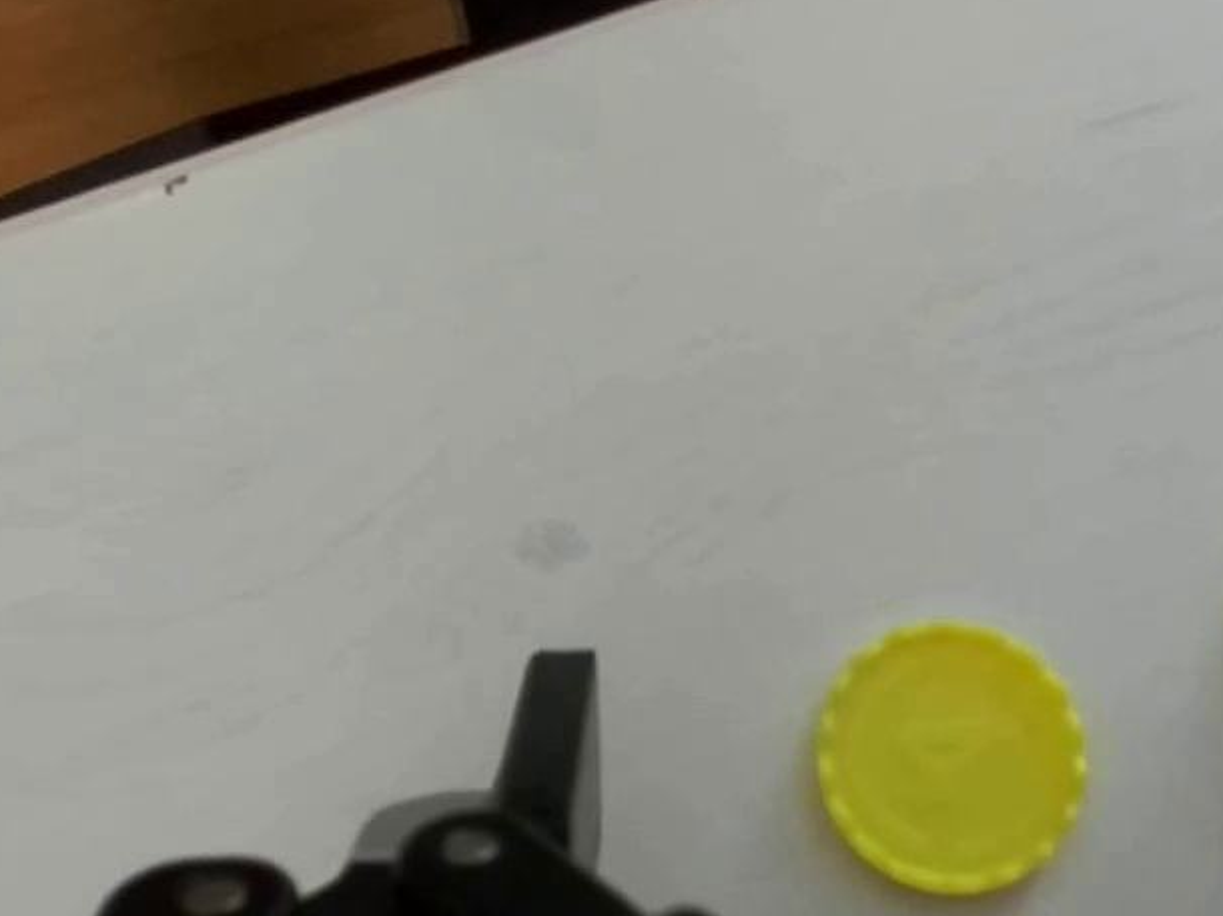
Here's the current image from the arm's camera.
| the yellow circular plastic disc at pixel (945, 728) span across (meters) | 0.032 |
